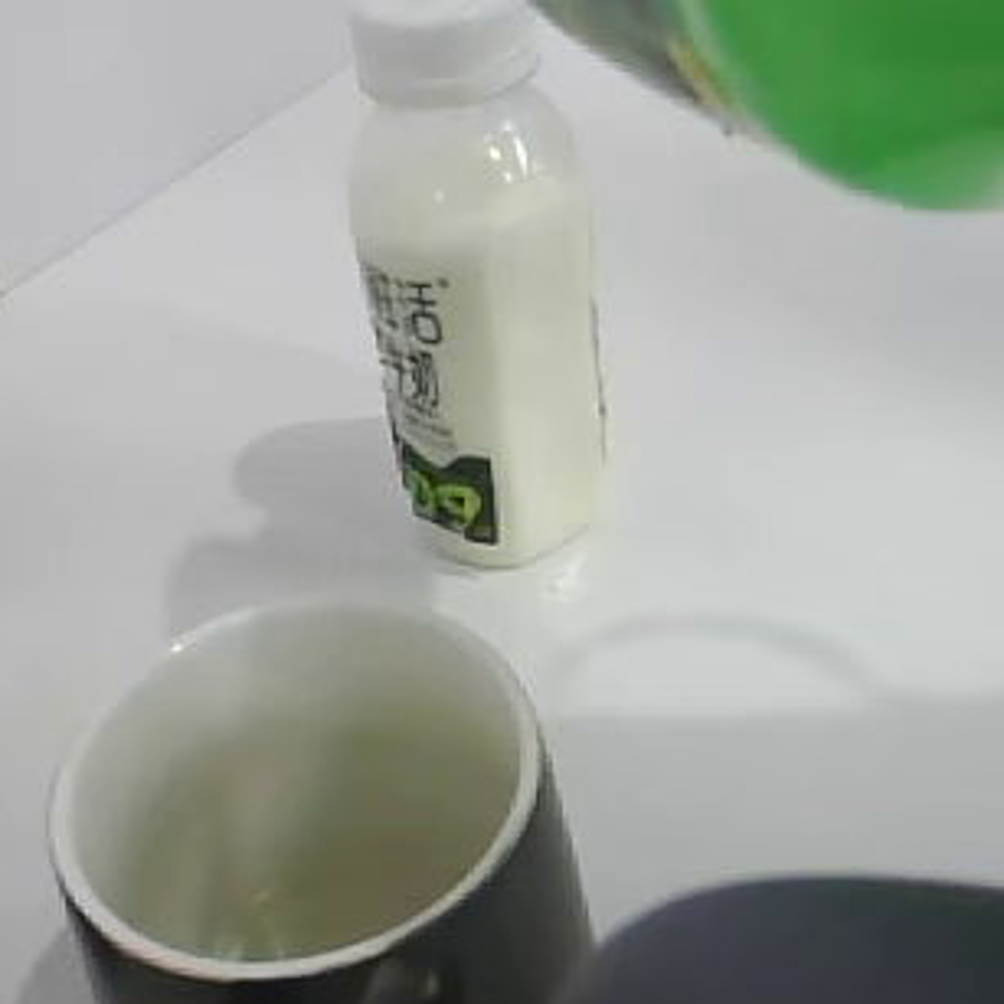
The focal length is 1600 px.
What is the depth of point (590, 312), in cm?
37.1
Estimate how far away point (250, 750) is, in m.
0.294
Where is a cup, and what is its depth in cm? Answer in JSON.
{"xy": [312, 806], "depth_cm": 30.9}
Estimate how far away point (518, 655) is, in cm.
38.6
